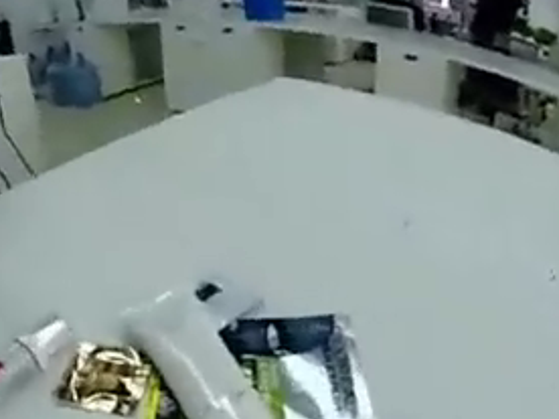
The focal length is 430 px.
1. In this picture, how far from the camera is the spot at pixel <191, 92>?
about 114.2 in
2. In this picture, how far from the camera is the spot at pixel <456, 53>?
about 84.9 in
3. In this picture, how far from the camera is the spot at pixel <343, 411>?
about 10.5 in
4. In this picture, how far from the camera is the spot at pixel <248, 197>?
about 20.5 in
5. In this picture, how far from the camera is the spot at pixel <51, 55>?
about 138.3 in
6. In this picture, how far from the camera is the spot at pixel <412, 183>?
about 23.3 in
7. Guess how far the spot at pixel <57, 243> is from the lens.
about 16.2 in
